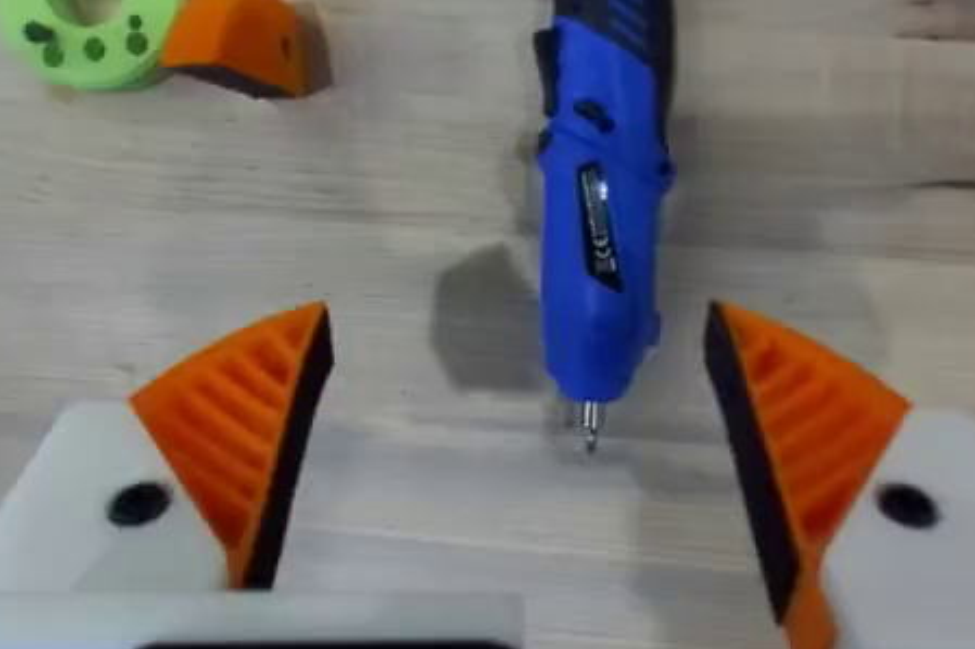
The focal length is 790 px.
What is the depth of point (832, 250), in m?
0.34
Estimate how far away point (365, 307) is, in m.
0.36
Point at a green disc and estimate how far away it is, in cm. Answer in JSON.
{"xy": [100, 55], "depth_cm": 34.0}
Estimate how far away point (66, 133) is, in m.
0.36
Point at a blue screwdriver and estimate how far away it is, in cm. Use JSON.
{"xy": [602, 48], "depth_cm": 30.4}
